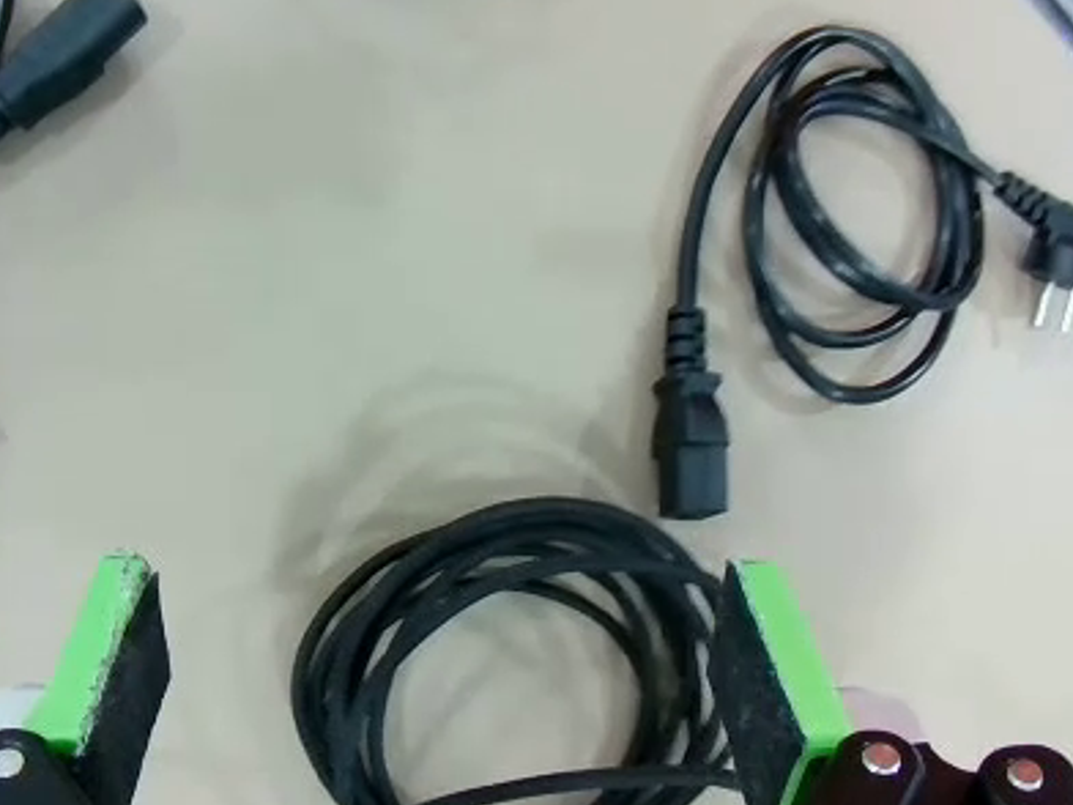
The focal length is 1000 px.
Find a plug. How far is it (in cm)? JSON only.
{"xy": [688, 412], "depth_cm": 27.8}
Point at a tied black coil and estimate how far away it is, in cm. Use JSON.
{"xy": [609, 565], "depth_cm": 26.7}
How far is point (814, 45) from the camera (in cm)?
31.4
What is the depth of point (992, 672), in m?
0.314
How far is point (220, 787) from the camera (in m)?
0.258
